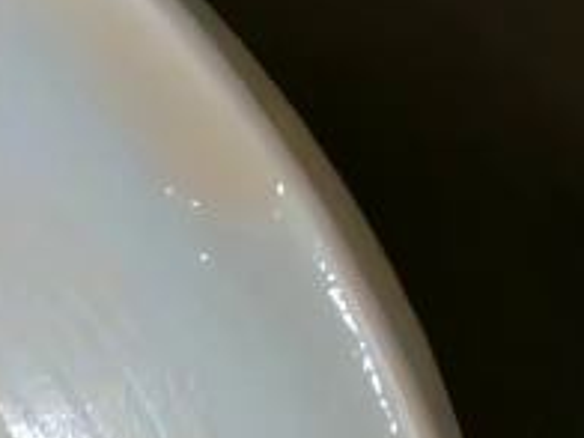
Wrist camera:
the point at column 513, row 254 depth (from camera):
8.7 centimeters
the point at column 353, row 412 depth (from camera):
9.8 centimeters
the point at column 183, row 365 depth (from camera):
10.5 centimeters
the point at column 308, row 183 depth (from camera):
9.4 centimeters
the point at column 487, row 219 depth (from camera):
8.8 centimeters
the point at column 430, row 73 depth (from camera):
8.7 centimeters
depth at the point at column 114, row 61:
10.1 centimeters
